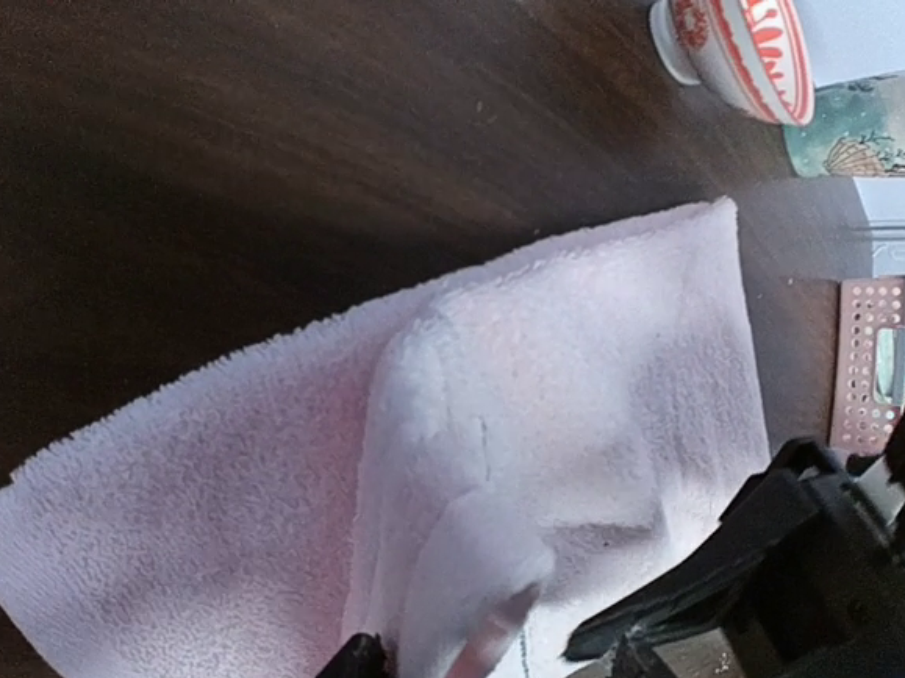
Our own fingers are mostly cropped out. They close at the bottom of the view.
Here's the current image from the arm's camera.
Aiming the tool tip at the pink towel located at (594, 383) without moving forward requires 3.4cm right and 1.4cm up.
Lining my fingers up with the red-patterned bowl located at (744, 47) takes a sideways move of 9.9cm right.
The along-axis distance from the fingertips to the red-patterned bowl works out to 14.4cm.
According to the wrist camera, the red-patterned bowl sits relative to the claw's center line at 14.5cm up.
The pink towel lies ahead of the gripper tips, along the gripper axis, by 10.4cm.
